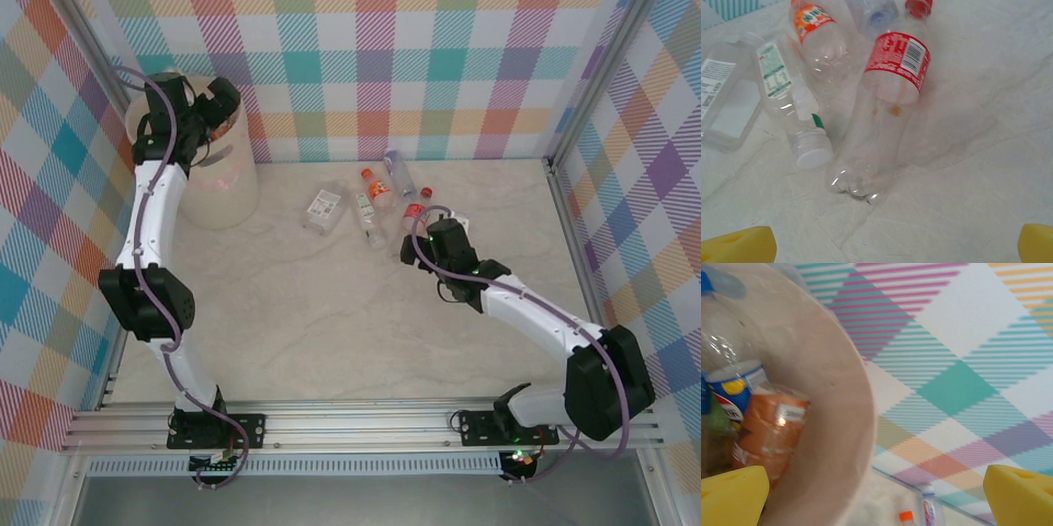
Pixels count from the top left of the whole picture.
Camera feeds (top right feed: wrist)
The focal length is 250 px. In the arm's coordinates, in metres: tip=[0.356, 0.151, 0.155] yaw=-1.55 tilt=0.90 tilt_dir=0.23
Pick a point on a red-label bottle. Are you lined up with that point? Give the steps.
Red-label bottle: at (888, 102)
Where the gripper would land if lowered vertically: (936, 245)
Offset right in the picture ≈ -0.026 m
Offset up in the picture ≈ 0.121 m
Picture right, in the arm's axes = (cos(yaw), sin(yaw)) = (cos(-1.55), sin(-1.55)) = (0.021, -1.000)
Picture up, in the arm's axes = (-sin(yaw), cos(yaw)) = (1.000, 0.021)
Move = offset right × picture right + offset up × picture up = -0.026 × (0.021, -1.000) + 0.121 × (1.000, 0.021) = (0.120, 0.029) m
New position = tip + move = (0.356, 0.151) + (0.120, 0.029) = (0.476, 0.180) m
Length of the move = √(0.120² + 0.029²) = 0.123 m
Lined up (within 0.02 m)? 0.123 ≥ 0.02, so no
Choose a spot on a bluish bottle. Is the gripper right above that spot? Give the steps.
Bluish bottle: at (874, 8)
Where the gripper would land if lowered vertically: (936, 245)
Offset right in the picture ≈ -0.044 m
Offset up in the picture ≈ 0.256 m
Picture right, in the arm's axes = (cos(yaw), sin(yaw)) = (cos(-1.55), sin(-1.55)) = (0.021, -1.000)
Picture up, in the arm's axes = (-sin(yaw), cos(yaw)) = (1.000, 0.021)
Move = offset right × picture right + offset up × picture up = -0.044 × (0.021, -1.000) + 0.256 × (1.000, 0.021) = (0.255, 0.049) m
New position = tip + move = (0.356, 0.151) + (0.255, 0.049) = (0.611, 0.200) m
Length of the move = √(0.255² + 0.049²) = 0.260 m
Lined up (within 0.02 m)? 0.260 ≥ 0.02, so no
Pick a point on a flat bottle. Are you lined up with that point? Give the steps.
Flat bottle: at (721, 102)
Where the gripper would land if lowered vertically: (936, 245)
Offset right in the picture ≈ -0.241 m
Offset up in the picture ≈ 0.165 m
Picture right, in the arm's axes = (cos(yaw), sin(yaw)) = (cos(-1.55), sin(-1.55)) = (0.021, -1.000)
Picture up, in the arm's axes = (-sin(yaw), cos(yaw)) = (1.000, 0.021)
Move = offset right × picture right + offset up × picture up = -0.241 × (0.021, -1.000) + 0.165 × (1.000, 0.021) = (0.160, 0.244) m
New position = tip + move = (0.356, 0.151) + (0.160, 0.244) = (0.516, 0.395) m
Length of the move = √(0.160² + 0.244²) = 0.292 m
Lined up (within 0.02 m)? 0.292 ≥ 0.02, so no
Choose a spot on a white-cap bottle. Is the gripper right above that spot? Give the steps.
White-cap bottle: at (789, 102)
Where the gripper would land if lowered vertically: (936, 245)
Offset right in the picture ≈ -0.136 m
Offset up in the picture ≈ 0.142 m
Picture right, in the arm's axes = (cos(yaw), sin(yaw)) = (cos(-1.55), sin(-1.55)) = (0.021, -1.000)
Picture up, in the arm's axes = (-sin(yaw), cos(yaw)) = (1.000, 0.021)
Move = offset right × picture right + offset up × picture up = -0.136 × (0.021, -1.000) + 0.142 × (1.000, 0.021) = (0.139, 0.139) m
New position = tip + move = (0.356, 0.151) + (0.139, 0.139) = (0.495, 0.290) m
Length of the move = √(0.139² + 0.139²) = 0.197 m
Lined up (within 0.02 m)? 0.197 ≥ 0.02, so no
